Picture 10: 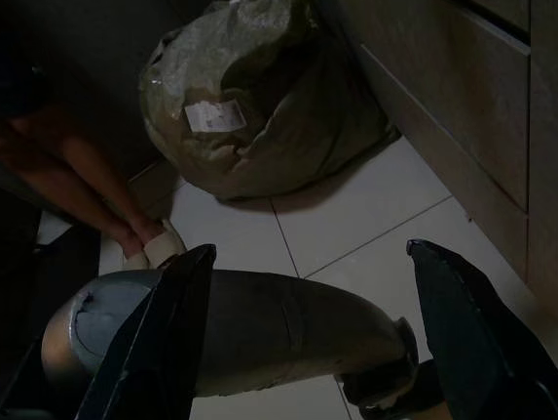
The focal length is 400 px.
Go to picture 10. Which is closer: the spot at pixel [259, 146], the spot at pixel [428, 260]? the spot at pixel [428, 260]
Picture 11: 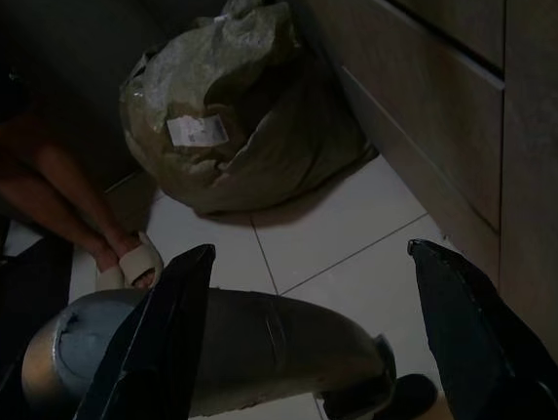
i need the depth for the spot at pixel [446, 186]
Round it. ~22 inches
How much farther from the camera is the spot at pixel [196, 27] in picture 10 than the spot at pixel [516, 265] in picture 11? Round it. 13 inches
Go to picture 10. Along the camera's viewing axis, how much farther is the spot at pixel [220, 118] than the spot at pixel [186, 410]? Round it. ~28 inches
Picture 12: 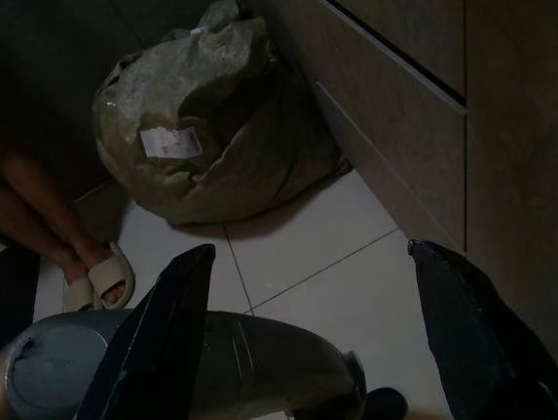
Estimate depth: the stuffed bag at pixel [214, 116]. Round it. ~31 inches
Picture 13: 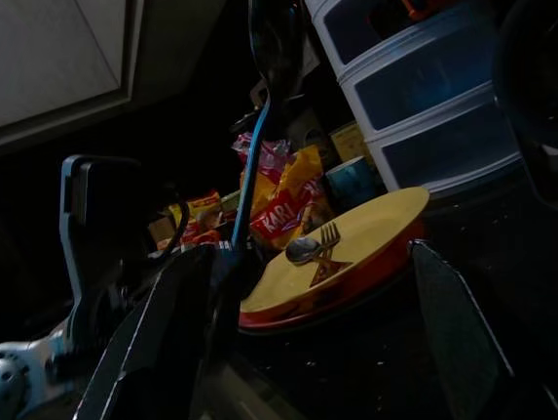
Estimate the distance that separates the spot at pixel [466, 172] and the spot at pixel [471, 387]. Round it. ~20 inches
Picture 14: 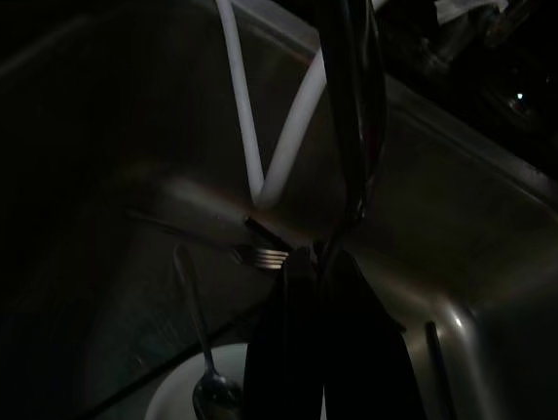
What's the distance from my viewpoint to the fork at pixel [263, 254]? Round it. ~17 inches
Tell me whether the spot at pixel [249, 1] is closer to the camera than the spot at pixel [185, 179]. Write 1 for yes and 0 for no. 1
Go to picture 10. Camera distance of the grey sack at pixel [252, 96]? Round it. ~31 inches
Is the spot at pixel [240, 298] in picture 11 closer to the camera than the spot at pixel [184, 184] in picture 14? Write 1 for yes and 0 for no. 1
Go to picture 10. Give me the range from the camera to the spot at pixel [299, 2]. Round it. ~29 inches
